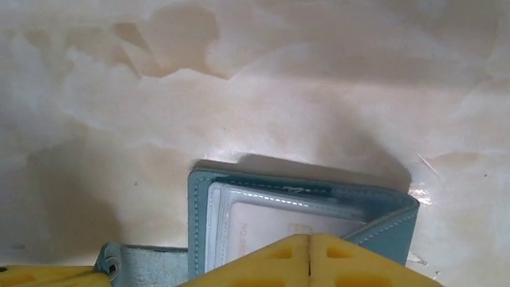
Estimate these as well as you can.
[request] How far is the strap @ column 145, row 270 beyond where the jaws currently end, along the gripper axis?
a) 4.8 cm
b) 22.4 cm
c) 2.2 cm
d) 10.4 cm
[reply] a
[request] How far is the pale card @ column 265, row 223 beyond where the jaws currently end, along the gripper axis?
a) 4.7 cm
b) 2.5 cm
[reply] a
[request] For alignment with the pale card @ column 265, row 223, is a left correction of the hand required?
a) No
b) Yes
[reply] b
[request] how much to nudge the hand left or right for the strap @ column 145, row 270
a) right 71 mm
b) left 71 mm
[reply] b
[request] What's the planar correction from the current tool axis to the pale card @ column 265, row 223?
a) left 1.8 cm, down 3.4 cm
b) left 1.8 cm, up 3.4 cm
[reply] a
